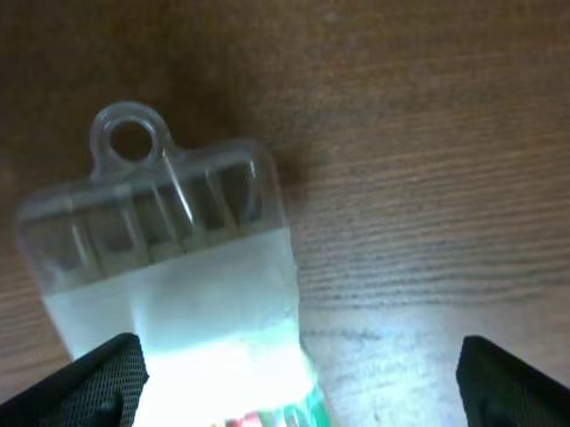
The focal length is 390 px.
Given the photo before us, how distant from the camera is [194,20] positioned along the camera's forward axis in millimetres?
122

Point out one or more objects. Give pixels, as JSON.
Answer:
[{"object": "small clear packet", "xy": [176, 250]}]

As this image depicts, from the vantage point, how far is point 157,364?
0.124 m

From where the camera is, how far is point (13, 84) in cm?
11.7

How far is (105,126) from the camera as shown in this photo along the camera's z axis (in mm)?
122

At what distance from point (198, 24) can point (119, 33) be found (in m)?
0.024

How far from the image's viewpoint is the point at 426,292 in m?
0.152

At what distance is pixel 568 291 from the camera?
0.164m

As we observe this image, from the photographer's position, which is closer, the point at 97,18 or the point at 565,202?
the point at 97,18

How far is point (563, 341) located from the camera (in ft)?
0.552

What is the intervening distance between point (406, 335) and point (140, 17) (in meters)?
0.148

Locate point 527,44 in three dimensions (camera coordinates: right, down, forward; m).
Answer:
(0.092, -0.064, 0.141)

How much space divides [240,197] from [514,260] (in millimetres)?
116

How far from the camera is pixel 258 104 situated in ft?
0.423

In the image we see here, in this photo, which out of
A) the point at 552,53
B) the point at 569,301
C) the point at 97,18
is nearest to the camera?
the point at 97,18

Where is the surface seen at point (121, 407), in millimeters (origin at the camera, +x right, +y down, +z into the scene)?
(-36, 43, 86)

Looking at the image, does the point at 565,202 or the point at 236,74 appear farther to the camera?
the point at 565,202

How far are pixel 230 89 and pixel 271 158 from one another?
26mm
